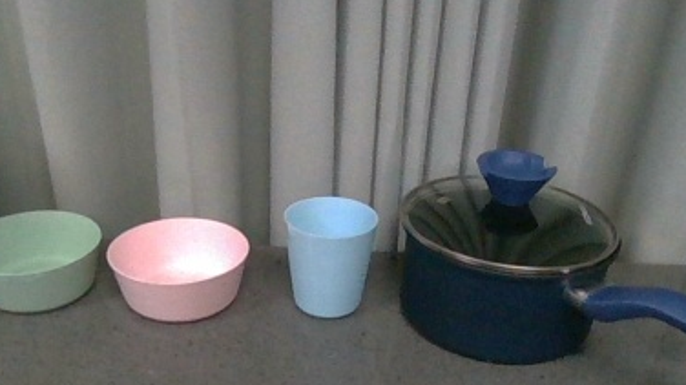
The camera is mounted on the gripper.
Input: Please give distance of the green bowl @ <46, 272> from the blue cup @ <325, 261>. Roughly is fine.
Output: 22 cm
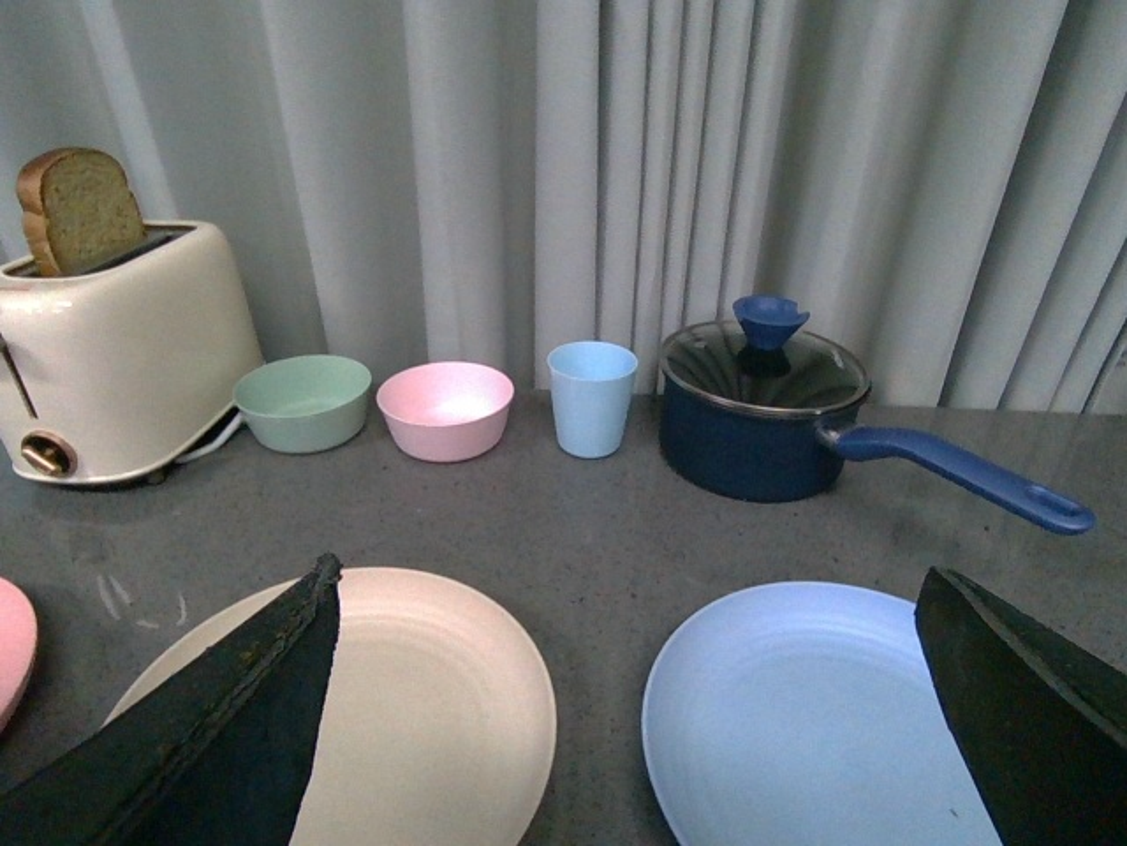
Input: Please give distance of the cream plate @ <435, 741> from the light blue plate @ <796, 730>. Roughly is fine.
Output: 19 cm
